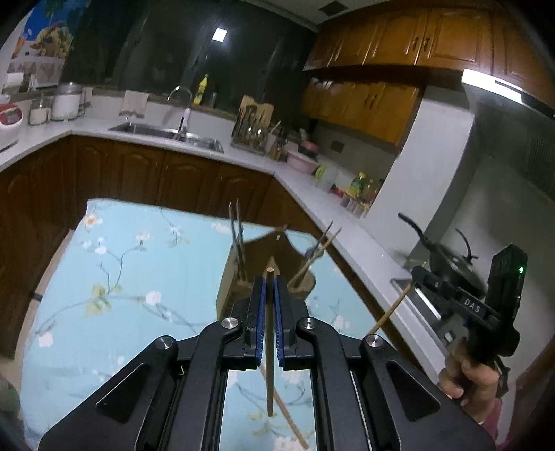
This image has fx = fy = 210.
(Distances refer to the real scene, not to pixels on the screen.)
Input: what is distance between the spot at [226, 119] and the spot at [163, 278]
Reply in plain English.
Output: Roughly 1.557 m in a straight line.
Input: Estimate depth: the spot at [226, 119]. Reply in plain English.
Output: Estimated at 1.585 m.
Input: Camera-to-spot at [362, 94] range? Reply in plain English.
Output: Estimated at 1.056 m.
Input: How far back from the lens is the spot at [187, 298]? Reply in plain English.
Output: It's roughly 0.380 m from the lens.
